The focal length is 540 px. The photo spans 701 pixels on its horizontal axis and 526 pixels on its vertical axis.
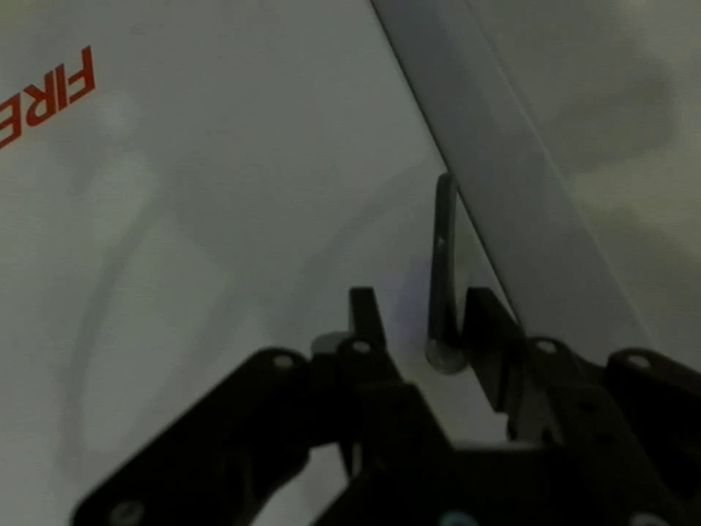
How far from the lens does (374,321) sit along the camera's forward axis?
0.472ft

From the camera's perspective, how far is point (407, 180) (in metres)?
0.230

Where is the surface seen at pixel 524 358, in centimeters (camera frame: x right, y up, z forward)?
(4.0, -2.2, 12.6)

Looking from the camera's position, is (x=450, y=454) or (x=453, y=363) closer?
(x=450, y=454)

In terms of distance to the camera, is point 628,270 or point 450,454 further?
point 628,270

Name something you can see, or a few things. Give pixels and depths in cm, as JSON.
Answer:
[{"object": "handle", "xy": [444, 249], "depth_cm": 18.8}]

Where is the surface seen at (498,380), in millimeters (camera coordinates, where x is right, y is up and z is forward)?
(38, -30, 140)

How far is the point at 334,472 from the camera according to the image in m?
0.204

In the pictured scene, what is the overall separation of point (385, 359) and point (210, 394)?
40 millimetres

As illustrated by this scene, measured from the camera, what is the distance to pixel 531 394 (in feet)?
0.376

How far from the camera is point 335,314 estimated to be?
0.223 m

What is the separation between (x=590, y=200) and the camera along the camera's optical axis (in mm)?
298

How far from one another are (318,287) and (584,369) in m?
0.126

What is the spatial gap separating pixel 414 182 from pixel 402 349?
2.80 inches

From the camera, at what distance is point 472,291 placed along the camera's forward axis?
6.50 inches

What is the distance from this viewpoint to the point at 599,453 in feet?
0.285
